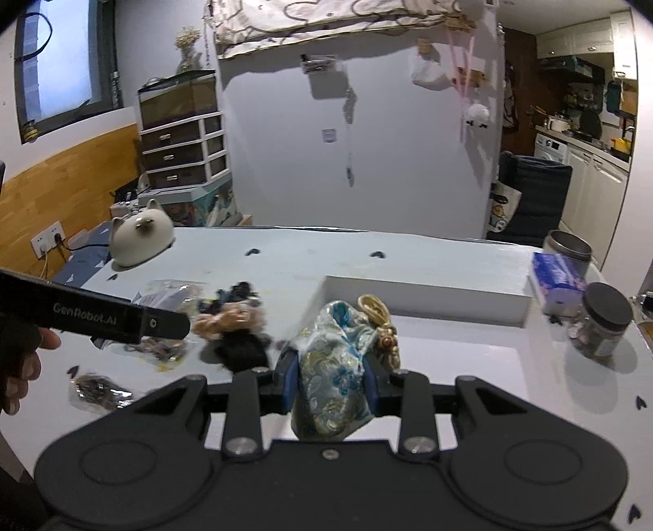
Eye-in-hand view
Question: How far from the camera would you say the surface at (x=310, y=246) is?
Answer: 633 mm

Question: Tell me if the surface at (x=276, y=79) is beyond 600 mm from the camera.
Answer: Yes

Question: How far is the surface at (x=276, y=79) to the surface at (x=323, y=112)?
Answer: 246 mm

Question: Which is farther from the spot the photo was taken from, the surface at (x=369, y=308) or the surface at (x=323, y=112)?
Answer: The surface at (x=323, y=112)

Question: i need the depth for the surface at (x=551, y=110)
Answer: 2199 mm

